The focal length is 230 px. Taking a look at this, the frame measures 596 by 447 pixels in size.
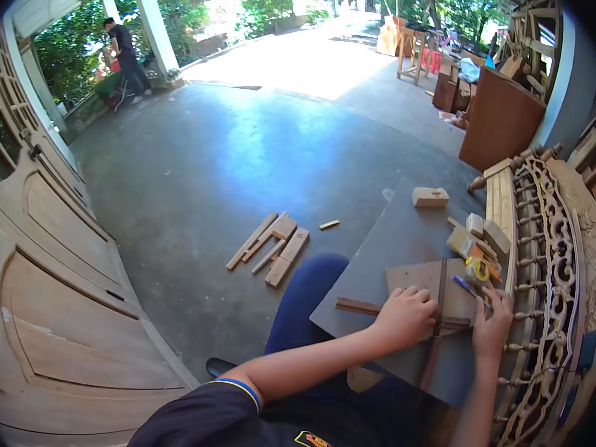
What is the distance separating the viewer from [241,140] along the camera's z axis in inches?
60.53

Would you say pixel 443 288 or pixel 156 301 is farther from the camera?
pixel 156 301

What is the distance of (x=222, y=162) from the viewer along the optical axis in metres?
1.401

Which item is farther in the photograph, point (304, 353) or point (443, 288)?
point (443, 288)

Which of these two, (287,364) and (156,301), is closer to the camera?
(287,364)

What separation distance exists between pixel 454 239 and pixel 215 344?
908mm

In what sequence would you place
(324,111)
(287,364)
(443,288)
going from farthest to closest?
1. (324,111)
2. (443,288)
3. (287,364)

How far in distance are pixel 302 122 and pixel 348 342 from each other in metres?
1.654

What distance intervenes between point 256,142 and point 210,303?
1.100 meters

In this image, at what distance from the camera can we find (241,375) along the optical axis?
28.6 centimetres

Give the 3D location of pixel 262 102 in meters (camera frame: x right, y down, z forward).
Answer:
(-0.322, -1.162, 1.960)

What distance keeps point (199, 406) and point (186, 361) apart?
0.743 meters

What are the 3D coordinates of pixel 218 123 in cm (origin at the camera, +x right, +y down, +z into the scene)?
(-65.5, -84.3, 171.3)

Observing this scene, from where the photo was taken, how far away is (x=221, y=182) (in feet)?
4.248

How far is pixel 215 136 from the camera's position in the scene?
1.590m

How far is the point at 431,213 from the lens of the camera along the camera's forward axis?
519 mm

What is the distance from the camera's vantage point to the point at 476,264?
387 mm

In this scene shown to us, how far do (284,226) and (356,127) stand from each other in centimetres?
109.5

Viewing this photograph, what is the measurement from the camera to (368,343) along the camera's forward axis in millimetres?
293

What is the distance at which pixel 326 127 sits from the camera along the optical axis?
1604mm

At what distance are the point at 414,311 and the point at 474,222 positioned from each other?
34.0cm

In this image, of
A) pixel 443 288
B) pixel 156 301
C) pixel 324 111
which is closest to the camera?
pixel 443 288

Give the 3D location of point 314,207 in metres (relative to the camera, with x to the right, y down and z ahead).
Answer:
(0.086, -0.079, 1.158)
